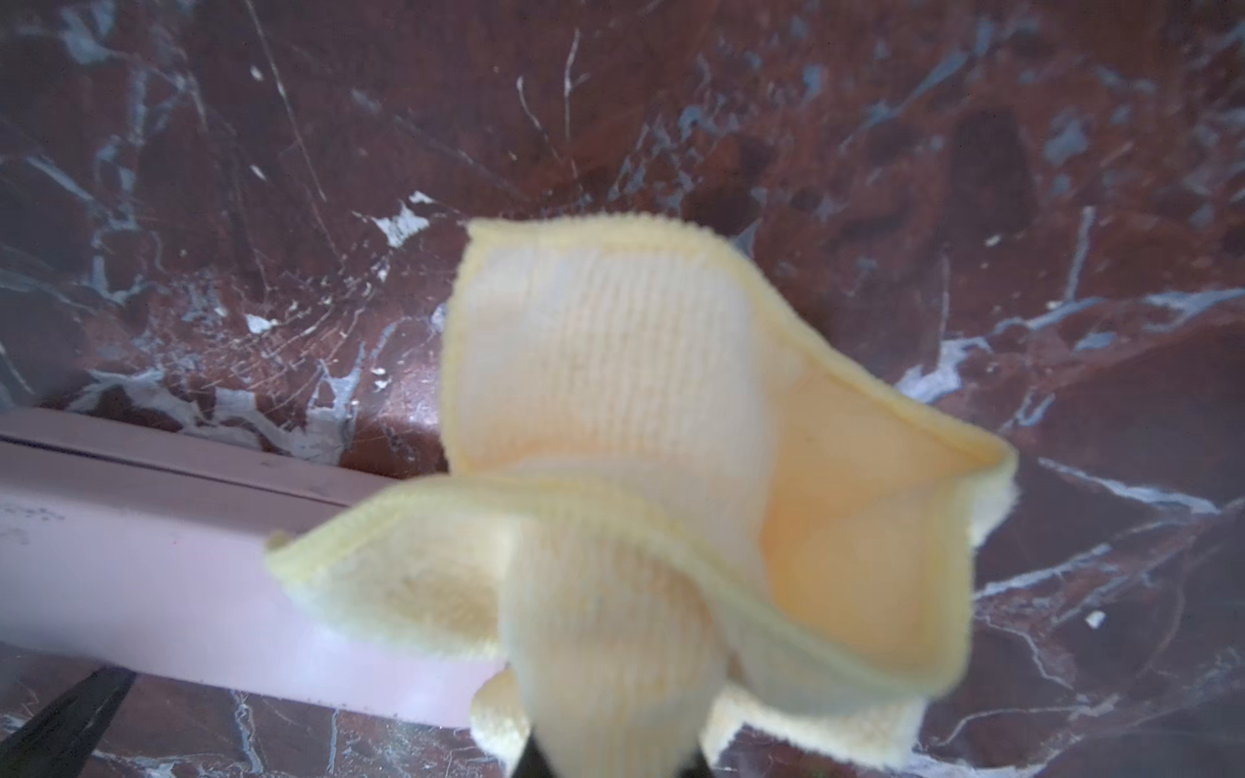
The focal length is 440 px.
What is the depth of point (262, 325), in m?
0.12
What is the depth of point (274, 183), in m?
0.10
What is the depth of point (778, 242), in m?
0.10
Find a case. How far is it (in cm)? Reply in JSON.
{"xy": [169, 566], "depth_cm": 11.7}
